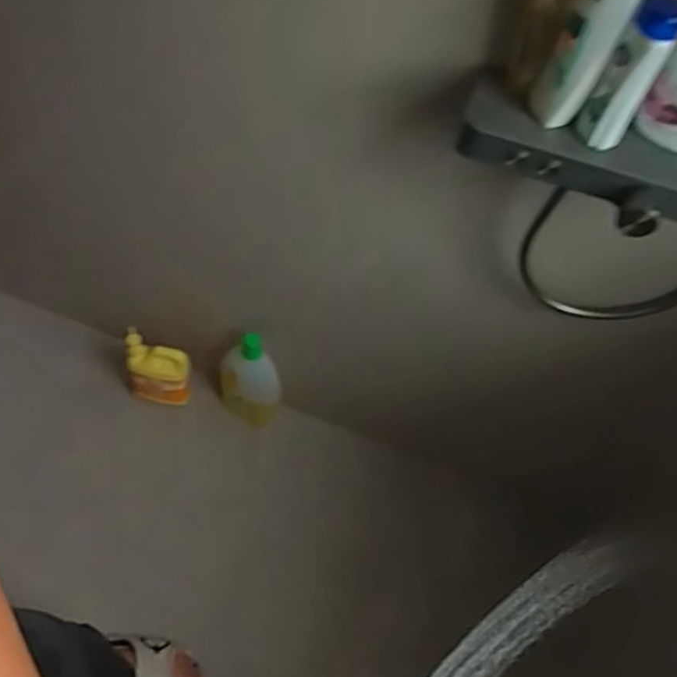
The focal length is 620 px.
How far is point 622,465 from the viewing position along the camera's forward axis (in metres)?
1.48

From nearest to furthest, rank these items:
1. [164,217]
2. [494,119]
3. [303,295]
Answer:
[494,119], [164,217], [303,295]

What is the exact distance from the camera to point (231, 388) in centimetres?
162.7

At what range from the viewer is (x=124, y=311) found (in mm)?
1600

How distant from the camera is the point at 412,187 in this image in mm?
1341

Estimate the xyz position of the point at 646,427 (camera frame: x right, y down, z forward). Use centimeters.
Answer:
(68.9, 19.9, 146.4)

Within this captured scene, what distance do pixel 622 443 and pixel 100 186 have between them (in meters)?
1.31

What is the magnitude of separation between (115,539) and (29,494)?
0.788 ft

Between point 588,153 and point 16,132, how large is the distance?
47.49 inches

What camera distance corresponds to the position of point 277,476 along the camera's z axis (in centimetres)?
160.1

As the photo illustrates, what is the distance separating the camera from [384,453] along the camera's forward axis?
1.63 meters

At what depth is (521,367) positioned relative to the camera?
152.3 cm

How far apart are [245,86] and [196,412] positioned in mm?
870

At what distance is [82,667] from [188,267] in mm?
946

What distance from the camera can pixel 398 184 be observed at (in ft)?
4.42

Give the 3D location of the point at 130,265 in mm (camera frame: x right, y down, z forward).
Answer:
(-515, -181, 1506)

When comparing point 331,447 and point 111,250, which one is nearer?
point 111,250

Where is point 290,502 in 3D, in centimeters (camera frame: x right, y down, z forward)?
(-12.3, 41.1, 157.6)

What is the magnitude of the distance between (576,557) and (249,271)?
39.70 inches

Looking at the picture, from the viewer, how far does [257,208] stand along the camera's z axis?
141.4cm

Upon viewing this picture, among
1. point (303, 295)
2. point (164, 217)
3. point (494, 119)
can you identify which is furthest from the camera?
point (303, 295)

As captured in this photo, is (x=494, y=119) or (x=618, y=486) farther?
(x=618, y=486)
